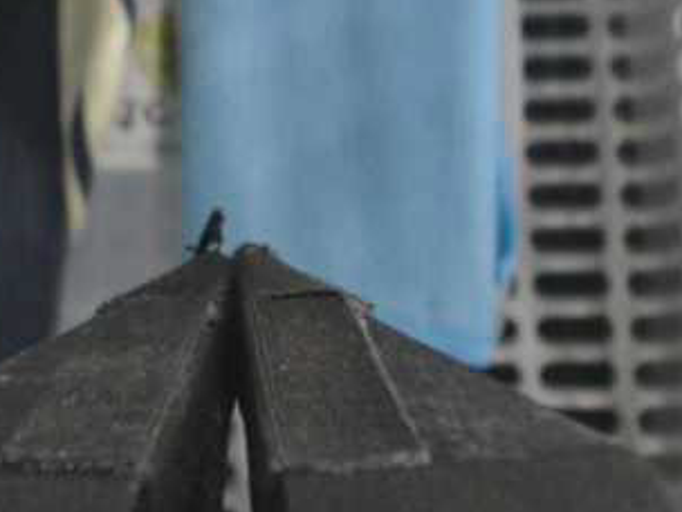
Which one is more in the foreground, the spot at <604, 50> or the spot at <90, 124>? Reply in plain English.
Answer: Of the spot at <604, 50> and the spot at <90, 124>, the lower depth value goes to the spot at <90, 124>.
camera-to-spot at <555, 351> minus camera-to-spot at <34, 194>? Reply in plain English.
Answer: The spot at <555, 351> is more remote from the camera than the spot at <34, 194> by 9.2cm.
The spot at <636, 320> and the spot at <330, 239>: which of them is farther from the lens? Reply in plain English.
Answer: Of the spot at <636, 320> and the spot at <330, 239>, the one with the larger depth is the spot at <636, 320>.
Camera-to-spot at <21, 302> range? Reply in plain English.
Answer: From where the picture was taken, the spot at <21, 302> is about 35.3cm away.
